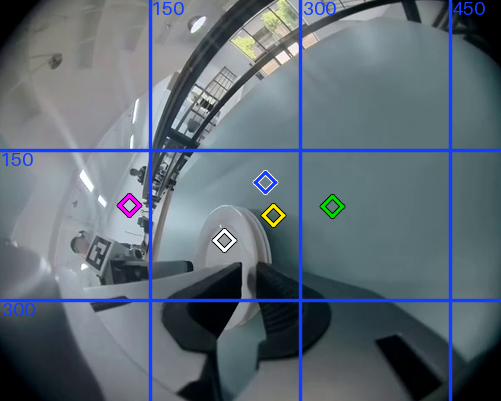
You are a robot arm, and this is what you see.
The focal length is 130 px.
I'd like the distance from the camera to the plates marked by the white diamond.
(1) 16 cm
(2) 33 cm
1
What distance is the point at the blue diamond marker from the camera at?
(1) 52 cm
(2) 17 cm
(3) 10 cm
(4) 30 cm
2
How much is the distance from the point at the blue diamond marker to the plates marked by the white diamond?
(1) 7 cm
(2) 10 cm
2
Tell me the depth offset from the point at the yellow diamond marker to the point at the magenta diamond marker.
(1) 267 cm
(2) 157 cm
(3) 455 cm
3
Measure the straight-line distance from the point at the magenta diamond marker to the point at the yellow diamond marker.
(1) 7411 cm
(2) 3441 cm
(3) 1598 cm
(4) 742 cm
4
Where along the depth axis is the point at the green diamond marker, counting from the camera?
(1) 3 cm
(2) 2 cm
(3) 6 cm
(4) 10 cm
4
